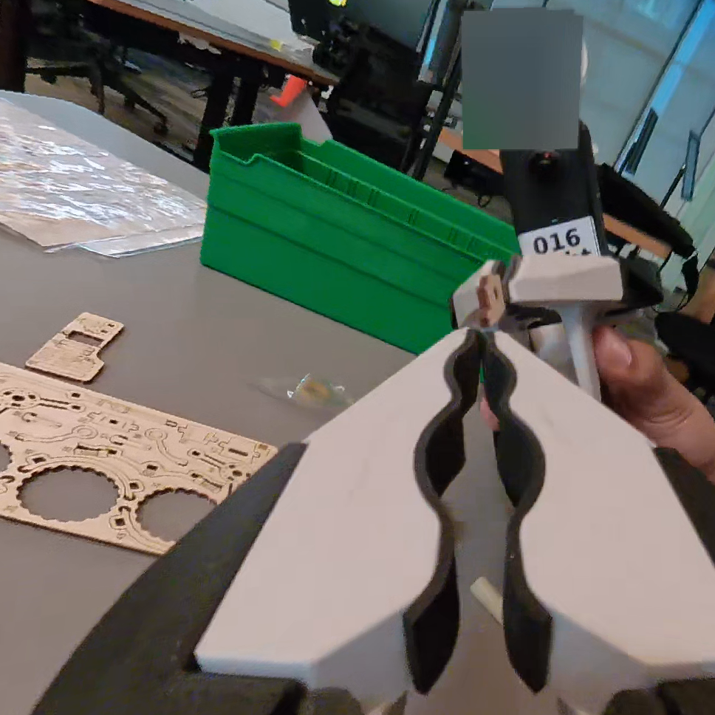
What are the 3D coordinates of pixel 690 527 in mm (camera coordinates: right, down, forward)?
(45, 23, 71)

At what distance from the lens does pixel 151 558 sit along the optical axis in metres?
0.254

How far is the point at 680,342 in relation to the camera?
6.514 feet

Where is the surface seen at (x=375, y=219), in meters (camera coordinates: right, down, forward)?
(0.022, -0.102, 0.462)

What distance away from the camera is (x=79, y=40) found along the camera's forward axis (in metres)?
3.743

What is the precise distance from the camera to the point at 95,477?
28.4 centimetres

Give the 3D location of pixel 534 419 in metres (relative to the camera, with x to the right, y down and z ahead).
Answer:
(0.031, 0.011, 0.097)

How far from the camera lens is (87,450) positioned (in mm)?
295

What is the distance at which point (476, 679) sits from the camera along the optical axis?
24.1 centimetres

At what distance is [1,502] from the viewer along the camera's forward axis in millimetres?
256

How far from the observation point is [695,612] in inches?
2.38

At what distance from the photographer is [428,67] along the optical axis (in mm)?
1209
